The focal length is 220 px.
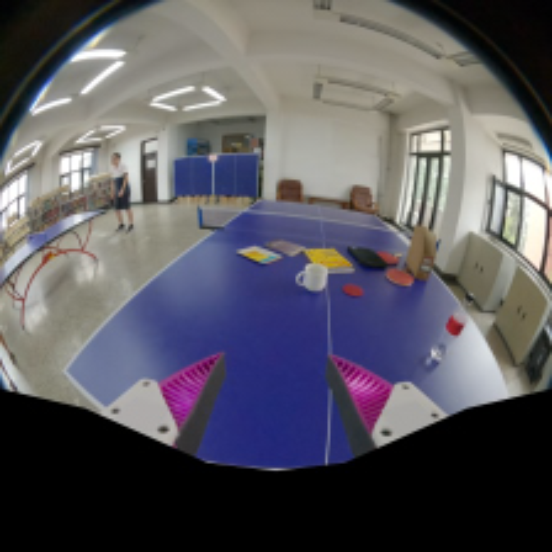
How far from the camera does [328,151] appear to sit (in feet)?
18.670

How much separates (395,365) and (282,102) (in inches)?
284.11

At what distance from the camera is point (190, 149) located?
7304 millimetres

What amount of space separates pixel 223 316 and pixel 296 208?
2060mm

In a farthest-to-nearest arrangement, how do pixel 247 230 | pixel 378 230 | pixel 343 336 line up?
pixel 378 230
pixel 247 230
pixel 343 336

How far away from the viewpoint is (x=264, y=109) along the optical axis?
207.32 inches

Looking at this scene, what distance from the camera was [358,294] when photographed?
0.860 metres

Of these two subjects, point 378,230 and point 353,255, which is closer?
point 353,255

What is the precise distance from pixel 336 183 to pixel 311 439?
688.1 cm

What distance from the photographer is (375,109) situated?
12.251 ft

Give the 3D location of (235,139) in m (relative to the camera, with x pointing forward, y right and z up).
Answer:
(7.342, -1.657, 5.497)

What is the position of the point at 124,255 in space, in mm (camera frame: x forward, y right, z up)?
(3192, -2763, 369)

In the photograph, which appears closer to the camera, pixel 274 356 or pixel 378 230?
pixel 274 356

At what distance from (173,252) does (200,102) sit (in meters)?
5.199

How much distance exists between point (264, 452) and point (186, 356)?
1.107 ft

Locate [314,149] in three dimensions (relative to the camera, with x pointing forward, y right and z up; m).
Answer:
(5.722, 1.158, 3.864)

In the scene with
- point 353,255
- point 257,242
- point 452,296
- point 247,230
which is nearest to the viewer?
point 452,296

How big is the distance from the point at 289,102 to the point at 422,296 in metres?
6.848

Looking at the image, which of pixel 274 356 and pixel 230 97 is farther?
pixel 230 97

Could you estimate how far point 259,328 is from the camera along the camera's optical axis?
25.86 inches

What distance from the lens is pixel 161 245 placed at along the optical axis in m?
3.607

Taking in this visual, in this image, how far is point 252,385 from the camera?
1.544 feet

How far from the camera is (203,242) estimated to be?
1.312 metres
